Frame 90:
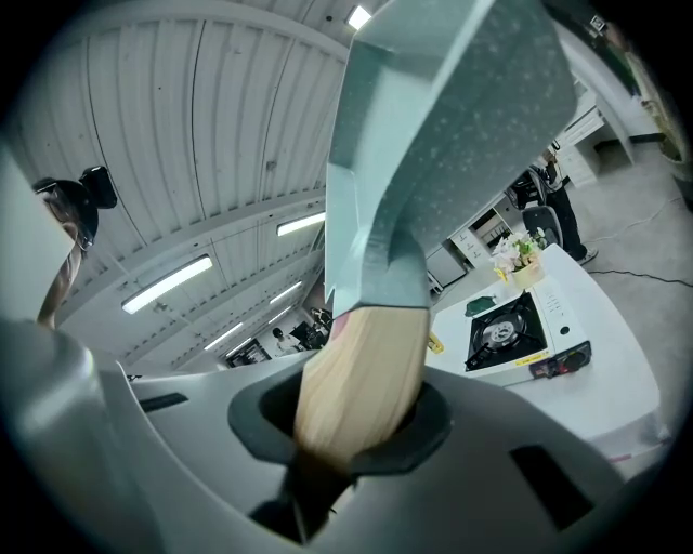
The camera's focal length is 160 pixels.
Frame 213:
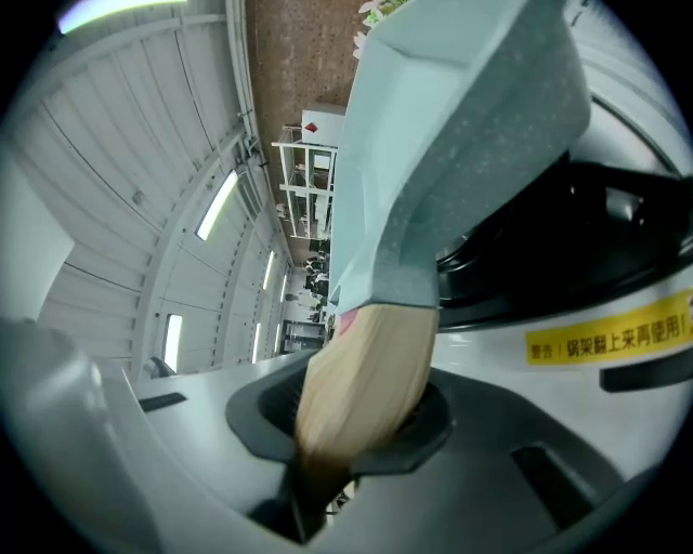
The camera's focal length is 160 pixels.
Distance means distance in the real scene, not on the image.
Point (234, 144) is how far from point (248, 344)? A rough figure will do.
Measured in 3D, the distance from point (248, 344) to point (234, 144) is 524 cm.
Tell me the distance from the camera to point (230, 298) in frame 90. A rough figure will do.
The z-distance from the camera to point (230, 298) in frame 90 is 311 cm.
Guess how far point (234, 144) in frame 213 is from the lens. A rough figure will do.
Judging by eye, point (234, 144) in frame 213 is 208 cm from the camera.
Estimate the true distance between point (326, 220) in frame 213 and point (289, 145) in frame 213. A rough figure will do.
The estimated distance from point (289, 145) in frame 213 to point (326, 220) in frame 213 is 210 cm.
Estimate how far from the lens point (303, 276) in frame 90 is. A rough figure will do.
The depth of point (303, 276) in frame 90 is 496 cm.
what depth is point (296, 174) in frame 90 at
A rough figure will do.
The depth of point (296, 174) in frame 90 is 213 cm.
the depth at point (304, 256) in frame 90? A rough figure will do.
The depth of point (304, 256) in frame 90 is 438 cm.
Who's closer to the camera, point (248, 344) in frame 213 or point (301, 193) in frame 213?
Of point (248, 344) in frame 213 and point (301, 193) in frame 213, the camera is closer to point (301, 193) in frame 213.
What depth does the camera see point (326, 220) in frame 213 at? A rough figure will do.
The distance between the lens and point (326, 220) in frame 213 is 410 cm.
